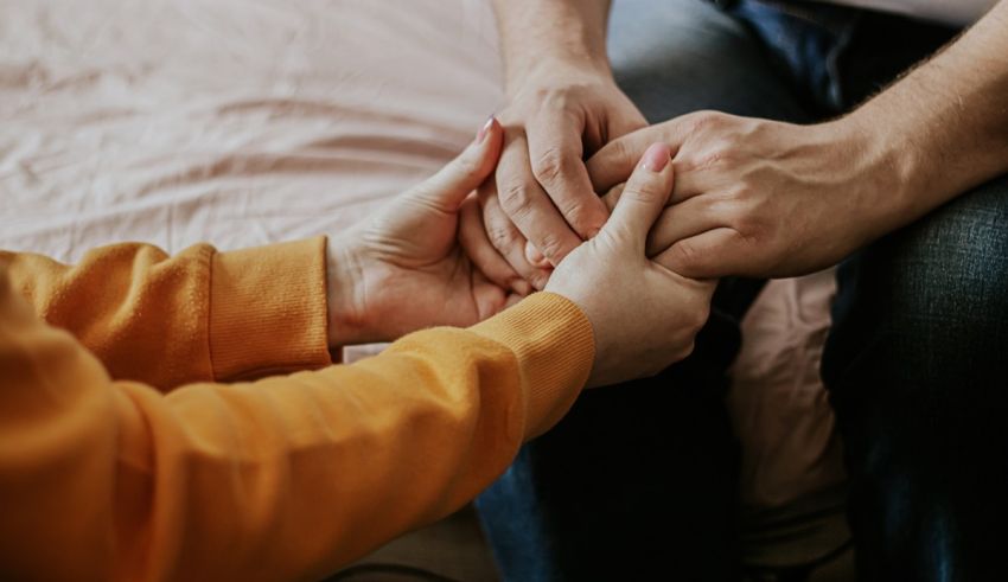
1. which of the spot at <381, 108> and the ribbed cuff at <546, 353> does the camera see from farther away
spot at <381, 108>
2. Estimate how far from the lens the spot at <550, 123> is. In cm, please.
84.8
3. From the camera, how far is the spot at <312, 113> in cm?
95.3
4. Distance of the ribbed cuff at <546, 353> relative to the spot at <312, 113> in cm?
32.9
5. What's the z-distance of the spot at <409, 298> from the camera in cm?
85.8
